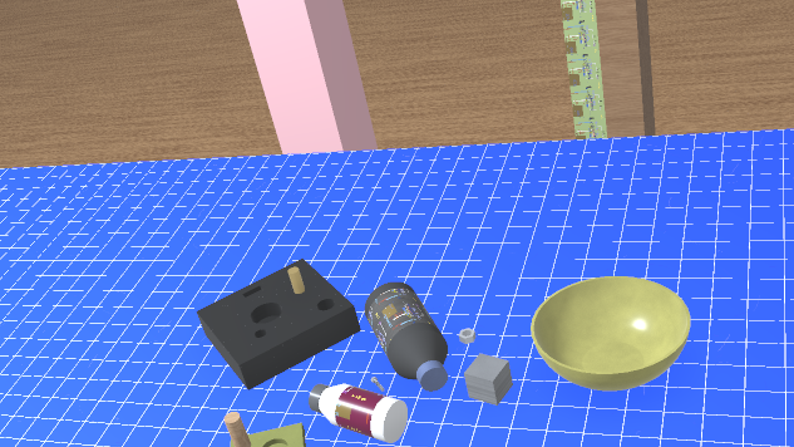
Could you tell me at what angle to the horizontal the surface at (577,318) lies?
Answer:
Roughly 53 deg.
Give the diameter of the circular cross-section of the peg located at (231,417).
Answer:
Roughly 0.7 inches.
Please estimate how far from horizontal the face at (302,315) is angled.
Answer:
Roughly 0 deg.
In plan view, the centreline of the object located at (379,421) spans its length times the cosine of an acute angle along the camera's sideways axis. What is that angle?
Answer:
Roughly 32 deg.
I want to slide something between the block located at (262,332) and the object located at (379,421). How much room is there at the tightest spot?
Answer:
Roughly 3.4 inches.
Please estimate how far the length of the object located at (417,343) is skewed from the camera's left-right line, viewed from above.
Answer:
Roughly 71 deg.
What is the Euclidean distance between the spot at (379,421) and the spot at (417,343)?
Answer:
Roughly 3.9 inches.
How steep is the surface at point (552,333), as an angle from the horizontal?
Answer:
Roughly 57 deg.
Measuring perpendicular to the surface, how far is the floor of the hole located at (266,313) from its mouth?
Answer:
Roughly 0.8 inches.
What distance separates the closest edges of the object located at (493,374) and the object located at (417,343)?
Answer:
Roughly 0.7 inches.
